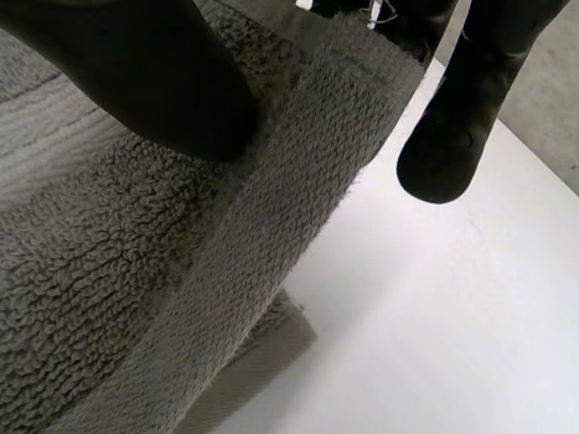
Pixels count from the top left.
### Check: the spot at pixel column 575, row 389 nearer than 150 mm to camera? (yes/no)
no

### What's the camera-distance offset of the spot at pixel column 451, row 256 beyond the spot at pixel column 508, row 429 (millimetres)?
73 mm

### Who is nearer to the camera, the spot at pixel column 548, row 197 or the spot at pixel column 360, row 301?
the spot at pixel column 360, row 301

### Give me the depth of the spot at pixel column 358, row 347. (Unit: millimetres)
249 mm

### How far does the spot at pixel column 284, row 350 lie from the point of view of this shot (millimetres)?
227 mm

